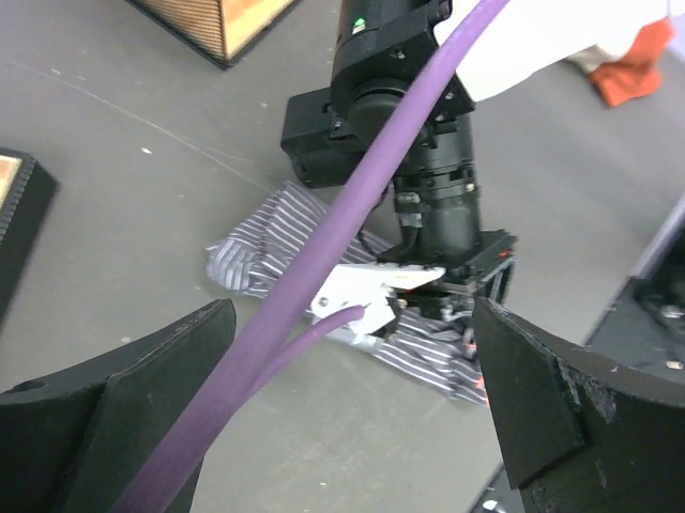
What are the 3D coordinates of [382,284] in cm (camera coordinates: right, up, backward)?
(2.0, -1.6, -23.8)

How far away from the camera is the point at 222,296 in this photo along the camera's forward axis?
1.107ft

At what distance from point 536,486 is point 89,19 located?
0.485 metres

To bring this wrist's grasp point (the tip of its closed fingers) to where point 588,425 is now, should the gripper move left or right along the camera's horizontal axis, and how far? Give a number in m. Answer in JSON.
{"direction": "right", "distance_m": 0.043}

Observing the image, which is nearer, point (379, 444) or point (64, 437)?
point (64, 437)

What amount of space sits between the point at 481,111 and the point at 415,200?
0.233 meters

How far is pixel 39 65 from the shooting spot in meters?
0.359

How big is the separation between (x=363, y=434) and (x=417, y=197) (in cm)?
19.3

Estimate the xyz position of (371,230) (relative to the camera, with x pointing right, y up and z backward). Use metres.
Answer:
(0.022, 0.024, -0.381)

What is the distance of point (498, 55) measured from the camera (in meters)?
0.176

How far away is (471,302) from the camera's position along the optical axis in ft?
0.912

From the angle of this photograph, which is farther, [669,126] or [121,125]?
[669,126]

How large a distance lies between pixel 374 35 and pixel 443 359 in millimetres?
251

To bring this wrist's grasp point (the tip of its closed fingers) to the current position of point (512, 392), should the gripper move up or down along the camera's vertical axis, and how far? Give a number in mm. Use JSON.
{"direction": "down", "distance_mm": 18}

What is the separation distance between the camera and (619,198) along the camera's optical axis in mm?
451

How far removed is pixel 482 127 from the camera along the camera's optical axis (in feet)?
1.439

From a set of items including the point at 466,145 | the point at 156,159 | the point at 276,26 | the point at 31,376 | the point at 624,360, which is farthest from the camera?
the point at 276,26

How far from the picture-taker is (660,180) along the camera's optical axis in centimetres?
47.1

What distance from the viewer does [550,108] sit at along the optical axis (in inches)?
18.34

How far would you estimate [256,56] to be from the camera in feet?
1.335

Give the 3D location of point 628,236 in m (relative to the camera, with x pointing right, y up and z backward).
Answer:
(0.298, 0.022, -0.439)

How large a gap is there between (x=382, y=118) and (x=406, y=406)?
0.241 meters

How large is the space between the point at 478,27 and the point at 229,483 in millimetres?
320

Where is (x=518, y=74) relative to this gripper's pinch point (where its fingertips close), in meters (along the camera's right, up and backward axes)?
(0.075, 0.101, -0.035)

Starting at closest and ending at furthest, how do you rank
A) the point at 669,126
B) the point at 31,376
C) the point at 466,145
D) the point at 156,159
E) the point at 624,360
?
the point at 466,145 < the point at 31,376 < the point at 156,159 < the point at 624,360 < the point at 669,126

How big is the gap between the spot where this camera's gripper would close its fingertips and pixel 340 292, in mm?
96

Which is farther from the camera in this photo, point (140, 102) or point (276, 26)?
point (276, 26)
